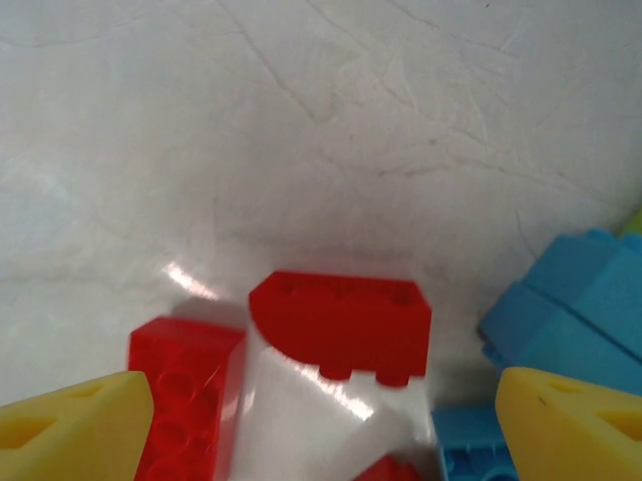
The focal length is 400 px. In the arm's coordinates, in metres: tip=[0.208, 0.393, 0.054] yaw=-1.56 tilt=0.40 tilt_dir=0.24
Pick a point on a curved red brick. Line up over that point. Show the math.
Curved red brick: at (341, 321)
Going straight down, the gripper lands at: (326, 371)
Gap right in the image ≈ 0.004 m
Gap up in the image ≈ 0.014 m
Image right, in the arm's axes = (cos(yaw), sin(yaw)) = (cos(-1.56), sin(-1.56)) = (0.011, -1.000)
Image up, in the arm's axes = (-sin(yaw), cos(yaw)) = (1.000, 0.011)
Move = gap right × image right + gap up × image up = 0.004 × (0.011, -1.000) + 0.014 × (1.000, 0.011) = (0.014, -0.004) m
Goal = tip + move = (0.208, 0.393) + (0.014, -0.004) = (0.222, 0.389) m
Distance to move = √(0.014² + (-0.004)²) = 0.015 m
Lined up before moving (within 0.02 m)? 0.015 < 0.02, so yes
